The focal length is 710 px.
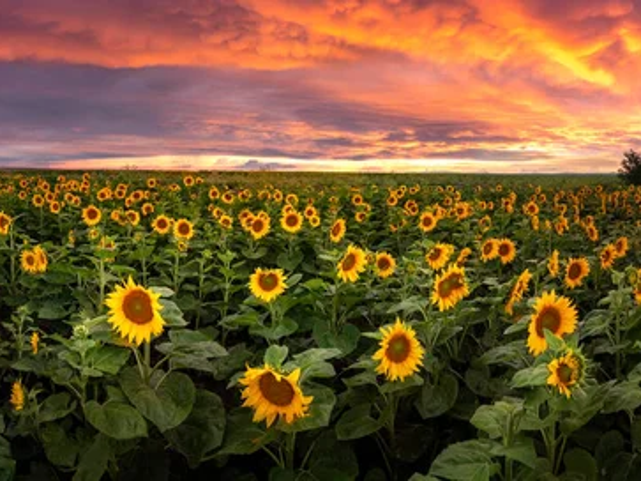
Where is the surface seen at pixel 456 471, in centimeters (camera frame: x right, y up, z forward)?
(57, -97, 305)

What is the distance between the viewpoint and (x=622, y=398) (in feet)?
10.8

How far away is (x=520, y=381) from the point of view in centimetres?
313

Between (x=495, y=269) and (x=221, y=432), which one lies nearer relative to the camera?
(x=221, y=432)

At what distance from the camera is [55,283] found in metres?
7.03

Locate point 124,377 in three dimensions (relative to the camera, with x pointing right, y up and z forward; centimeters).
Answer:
(-101, -71, 360)

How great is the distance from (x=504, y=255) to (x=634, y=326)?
359 centimetres

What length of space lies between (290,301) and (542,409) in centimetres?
208

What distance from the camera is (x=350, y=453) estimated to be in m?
3.87

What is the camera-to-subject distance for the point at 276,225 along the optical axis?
11.2 meters

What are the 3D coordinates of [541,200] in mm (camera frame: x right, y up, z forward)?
(5685, 1030, 19064)

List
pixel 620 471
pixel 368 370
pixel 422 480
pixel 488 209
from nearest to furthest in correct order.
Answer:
pixel 422 480
pixel 620 471
pixel 368 370
pixel 488 209

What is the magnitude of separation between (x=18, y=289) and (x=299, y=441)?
523cm

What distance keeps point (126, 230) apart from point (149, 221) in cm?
192

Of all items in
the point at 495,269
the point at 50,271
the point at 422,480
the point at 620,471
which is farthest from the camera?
the point at 495,269

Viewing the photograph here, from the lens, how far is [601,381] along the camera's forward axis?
4895 millimetres

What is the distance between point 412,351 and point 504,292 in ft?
5.11

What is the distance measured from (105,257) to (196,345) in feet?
6.72

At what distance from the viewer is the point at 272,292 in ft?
16.7

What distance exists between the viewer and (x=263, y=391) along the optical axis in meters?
3.35

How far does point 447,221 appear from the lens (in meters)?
12.2

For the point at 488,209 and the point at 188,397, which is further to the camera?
the point at 488,209

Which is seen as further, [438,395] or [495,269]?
[495,269]
